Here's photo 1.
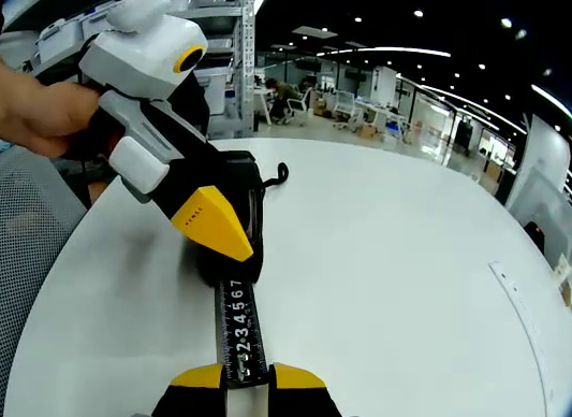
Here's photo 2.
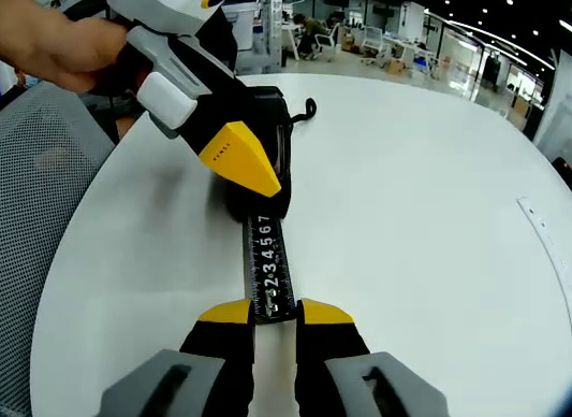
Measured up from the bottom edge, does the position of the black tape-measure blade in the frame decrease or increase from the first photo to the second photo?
Increase
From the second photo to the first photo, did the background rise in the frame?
No
